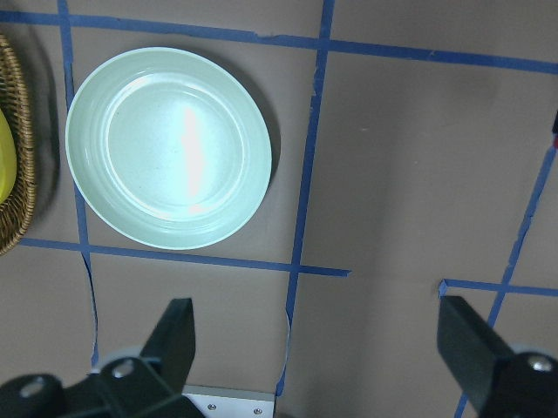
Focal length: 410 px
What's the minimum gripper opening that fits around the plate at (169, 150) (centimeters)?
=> The plate at (169, 150): about 19.4 centimeters.
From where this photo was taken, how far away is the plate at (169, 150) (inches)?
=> 15.9 inches from the camera.
